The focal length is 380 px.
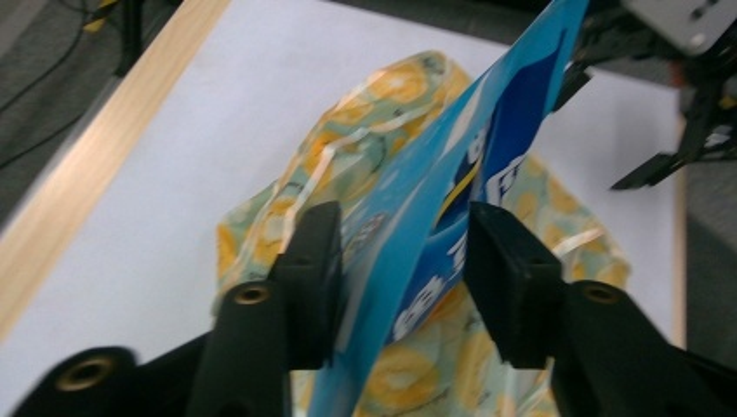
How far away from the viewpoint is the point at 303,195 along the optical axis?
24.0 cm

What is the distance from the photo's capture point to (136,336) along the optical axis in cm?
29.0

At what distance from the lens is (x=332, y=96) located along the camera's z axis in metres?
0.386

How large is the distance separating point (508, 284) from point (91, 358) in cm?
7.2

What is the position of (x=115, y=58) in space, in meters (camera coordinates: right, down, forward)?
(-0.805, -0.479, 1.188)

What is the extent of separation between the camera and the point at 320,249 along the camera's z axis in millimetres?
79

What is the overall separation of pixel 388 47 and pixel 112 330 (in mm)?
371

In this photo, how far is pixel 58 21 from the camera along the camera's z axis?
122.2 cm

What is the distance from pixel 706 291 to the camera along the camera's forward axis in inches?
16.15

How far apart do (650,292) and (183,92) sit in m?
0.472

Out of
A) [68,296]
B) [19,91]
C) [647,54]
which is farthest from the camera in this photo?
[19,91]

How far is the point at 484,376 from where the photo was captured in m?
0.218

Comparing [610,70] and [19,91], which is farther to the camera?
[19,91]

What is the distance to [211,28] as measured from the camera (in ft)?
1.376

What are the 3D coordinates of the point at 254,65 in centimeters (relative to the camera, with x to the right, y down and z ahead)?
(-12.1, -15.2, 39.8)

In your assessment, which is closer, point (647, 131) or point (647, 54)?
point (647, 54)

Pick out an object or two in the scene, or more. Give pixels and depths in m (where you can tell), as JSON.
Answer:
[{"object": "blue snack bag", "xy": [485, 131]}, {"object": "tote bag", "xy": [391, 96], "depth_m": 0.280}]

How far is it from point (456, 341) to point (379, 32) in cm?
34.1
